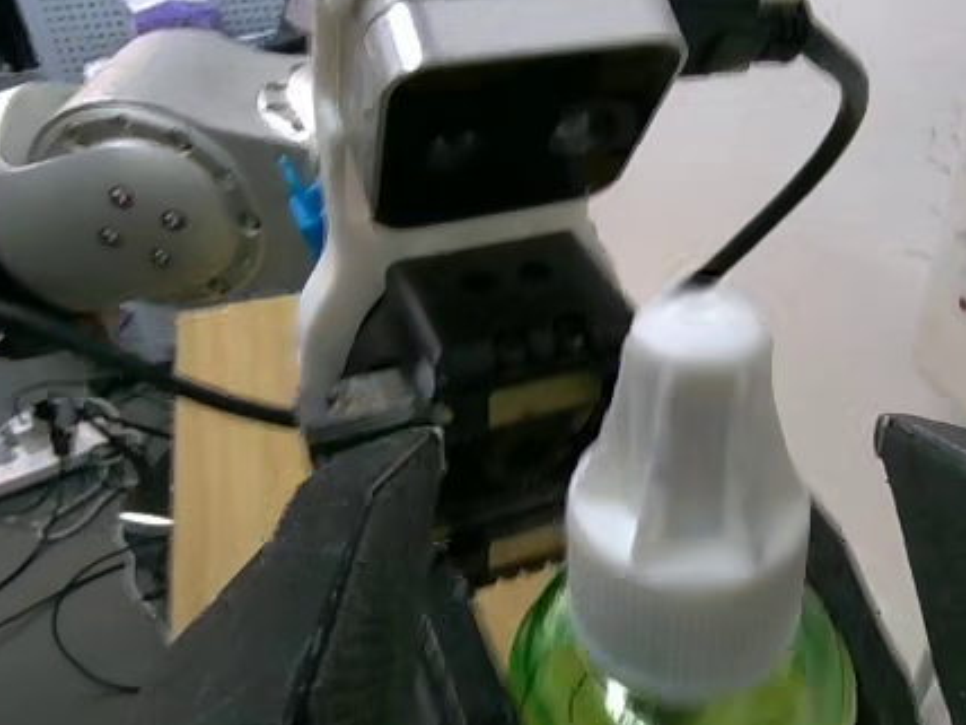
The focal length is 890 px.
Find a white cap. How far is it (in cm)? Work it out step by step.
Location: (687, 520)
Edges: (569, 495), (806, 495)
Apparent size = 806 - 569 = 237 px
Physical size ≈ 2.4 cm
Depth = focal length · physical size / apparent size = 890 · 2.4 / 237 = 9.0 cm
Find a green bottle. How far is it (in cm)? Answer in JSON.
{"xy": [682, 678], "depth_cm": 9.2}
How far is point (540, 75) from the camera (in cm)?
11.1
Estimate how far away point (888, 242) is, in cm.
31.6
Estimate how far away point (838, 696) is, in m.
0.10
